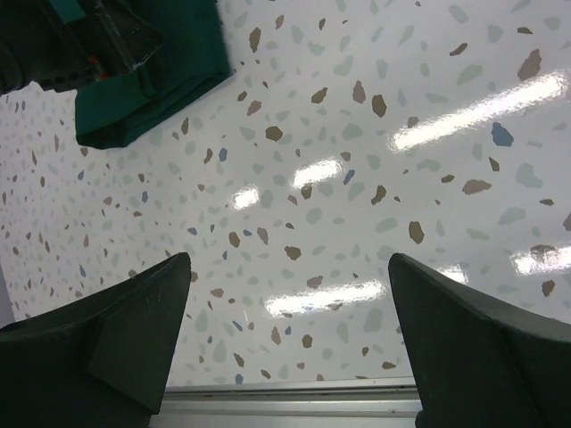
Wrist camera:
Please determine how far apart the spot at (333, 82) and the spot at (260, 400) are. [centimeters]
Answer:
36.4 cm
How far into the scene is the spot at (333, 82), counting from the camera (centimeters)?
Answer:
33.1 cm
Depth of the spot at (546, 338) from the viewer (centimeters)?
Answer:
6.2 cm
